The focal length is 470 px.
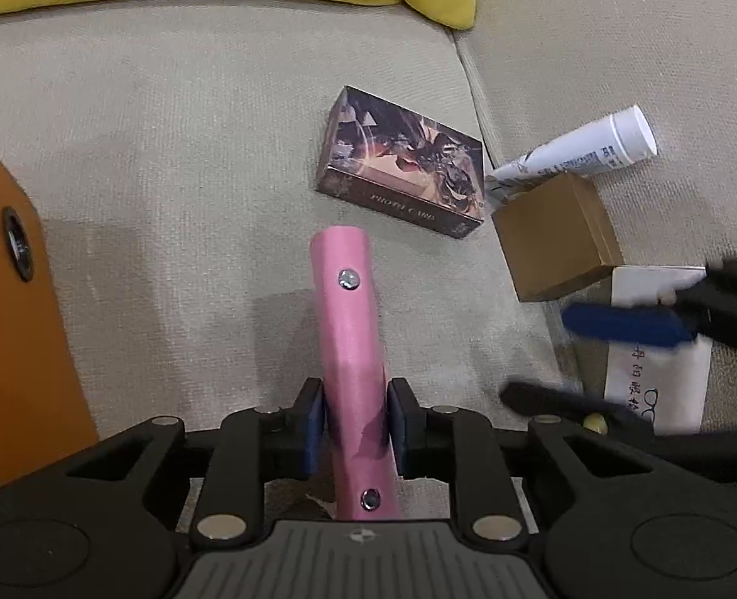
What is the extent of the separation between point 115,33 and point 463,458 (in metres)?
0.282

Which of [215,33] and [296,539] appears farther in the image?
[215,33]

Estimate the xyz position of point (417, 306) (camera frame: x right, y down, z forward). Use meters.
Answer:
(0.024, 0.003, 0.236)

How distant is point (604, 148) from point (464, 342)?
130 millimetres

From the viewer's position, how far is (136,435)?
0.088 metres

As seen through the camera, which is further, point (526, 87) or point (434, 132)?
point (526, 87)

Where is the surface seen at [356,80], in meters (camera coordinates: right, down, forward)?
(-0.008, -0.136, 0.271)

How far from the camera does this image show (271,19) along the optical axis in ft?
0.853

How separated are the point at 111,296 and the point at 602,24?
0.326 meters

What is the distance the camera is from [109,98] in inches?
8.03

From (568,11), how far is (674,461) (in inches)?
11.66

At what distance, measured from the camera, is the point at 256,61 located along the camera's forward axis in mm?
245

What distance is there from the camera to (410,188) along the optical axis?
22.5 cm

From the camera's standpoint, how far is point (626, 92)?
0.242m

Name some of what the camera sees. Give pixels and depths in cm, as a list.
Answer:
- white box (660, 362): 21.9 cm
- pink case (352, 356): 13.8 cm
- white tube (578, 152): 23.1 cm
- brown box (560, 237): 24.7 cm
- dark card box (403, 161): 22.8 cm
- beige seat (170, 142): 21.0 cm

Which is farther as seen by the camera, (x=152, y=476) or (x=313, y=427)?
(x=313, y=427)

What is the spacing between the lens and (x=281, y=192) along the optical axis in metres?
0.225

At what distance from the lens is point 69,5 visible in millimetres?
210
